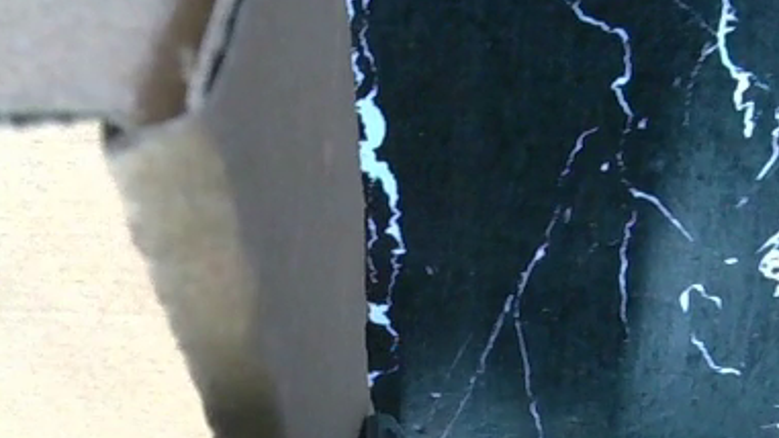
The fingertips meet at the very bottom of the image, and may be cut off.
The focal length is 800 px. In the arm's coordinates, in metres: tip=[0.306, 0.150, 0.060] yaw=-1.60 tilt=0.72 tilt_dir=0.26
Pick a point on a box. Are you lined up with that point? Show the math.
Box: at (25, 244)
Spot straight below the gripper: (386, 369)
Gap right in the image ~ -0.065 m
Gap up in the image ~ 0.033 m
Image right, in the arm's axes = (cos(yaw), sin(yaw)) = (cos(-1.60), sin(-1.60)) = (-0.029, -1.000)
Image up, in the arm's axes = (-sin(yaw), cos(yaw)) = (1.000, -0.029)
Move = gap right * image right + gap up * image up = -0.065 * (-0.029, -1.000) + 0.033 * (1.000, -0.029) = (0.035, 0.064) m
New position = tip + move = (0.306, 0.150) + (0.035, 0.064) = (0.341, 0.214) m
Length of the move = sqrt(0.035**2 + 0.064**2) = 0.073 m
Lined up (within 0.02 m)? 0.073 >= 0.02, so no
